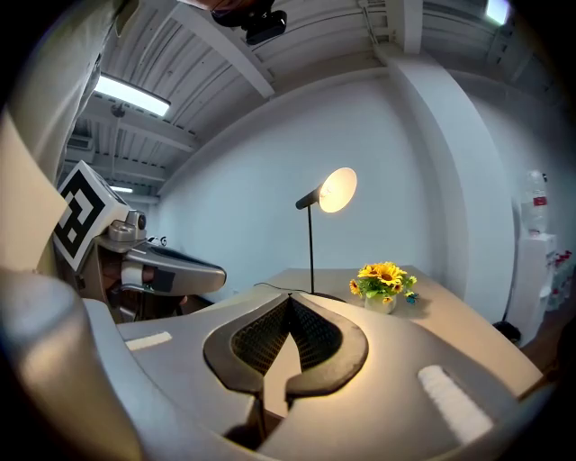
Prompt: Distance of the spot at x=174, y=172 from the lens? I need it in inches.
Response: The camera is 95.7 in from the spot at x=174, y=172.

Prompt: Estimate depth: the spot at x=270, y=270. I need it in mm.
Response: Estimated at 1280 mm.

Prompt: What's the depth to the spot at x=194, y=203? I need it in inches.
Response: Estimated at 75.9 in.

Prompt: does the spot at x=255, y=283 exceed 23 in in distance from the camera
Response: yes

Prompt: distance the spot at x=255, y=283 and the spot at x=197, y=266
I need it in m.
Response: Roughly 1.398 m in a straight line.

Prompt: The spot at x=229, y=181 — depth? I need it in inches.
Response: It's about 61.3 in away.

